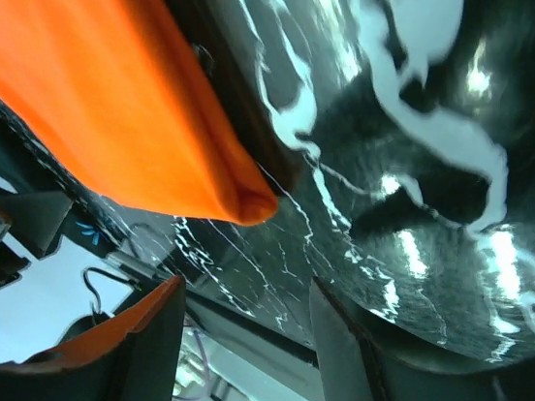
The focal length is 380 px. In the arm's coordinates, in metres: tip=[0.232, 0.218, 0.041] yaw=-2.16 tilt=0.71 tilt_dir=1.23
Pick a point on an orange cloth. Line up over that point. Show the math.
Orange cloth: pixel (102, 77)
Spot straight below the gripper: (296, 230)
Offset right in the picture: about -0.076 m
Offset up in the picture: about 0.053 m
Picture right, in the arm's axes = (cos(yaw), sin(yaw)) = (cos(-2.16), sin(-2.16)) = (-0.556, -0.831)
Picture up, in the arm's axes = (-sin(yaw), cos(yaw)) = (0.831, -0.556)
Move = offset right * picture right + offset up * picture up = -0.076 * (-0.556, -0.831) + 0.053 * (0.831, -0.556) = (0.086, 0.034) m
Goal = tip + move = (0.232, 0.218) + (0.086, 0.034) = (0.318, 0.252) m
Distance to move = sqrt(0.086^2 + 0.034^2) = 0.092 m
Already lined up (within 0.02 m)? 0.092 >= 0.02, so no
